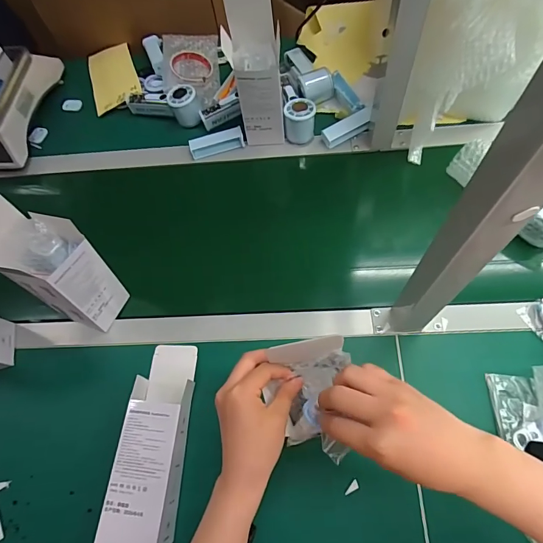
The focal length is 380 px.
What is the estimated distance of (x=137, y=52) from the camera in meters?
0.863

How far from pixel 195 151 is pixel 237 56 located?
0.628 ft

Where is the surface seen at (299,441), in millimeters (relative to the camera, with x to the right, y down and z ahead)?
(26, 161, 358)

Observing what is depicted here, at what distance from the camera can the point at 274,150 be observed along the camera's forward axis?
2.370ft

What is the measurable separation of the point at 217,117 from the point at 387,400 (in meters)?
0.628

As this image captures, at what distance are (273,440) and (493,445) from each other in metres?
0.168

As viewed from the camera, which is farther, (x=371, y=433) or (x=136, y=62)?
(x=136, y=62)

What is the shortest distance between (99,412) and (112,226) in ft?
1.795

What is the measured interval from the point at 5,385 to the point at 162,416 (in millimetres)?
296

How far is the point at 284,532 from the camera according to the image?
0.491 m

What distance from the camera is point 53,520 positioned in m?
0.499

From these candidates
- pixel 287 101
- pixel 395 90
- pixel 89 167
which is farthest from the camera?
pixel 89 167

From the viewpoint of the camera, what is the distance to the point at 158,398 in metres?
0.551

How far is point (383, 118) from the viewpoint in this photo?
61.9 centimetres

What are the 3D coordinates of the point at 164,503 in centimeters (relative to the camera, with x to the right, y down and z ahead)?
(-12.3, 26.6, 43.5)

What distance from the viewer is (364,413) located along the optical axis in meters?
0.273

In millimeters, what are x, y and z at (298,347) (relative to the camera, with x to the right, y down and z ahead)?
(26, 74, 366)

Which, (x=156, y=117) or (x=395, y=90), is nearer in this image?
(x=395, y=90)

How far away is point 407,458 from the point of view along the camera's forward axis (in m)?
0.259

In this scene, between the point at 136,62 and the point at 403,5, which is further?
the point at 136,62

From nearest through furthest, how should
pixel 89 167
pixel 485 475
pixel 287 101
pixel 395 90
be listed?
pixel 485 475
pixel 395 90
pixel 287 101
pixel 89 167

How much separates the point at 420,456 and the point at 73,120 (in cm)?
87.2

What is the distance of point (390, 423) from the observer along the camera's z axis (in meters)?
0.263
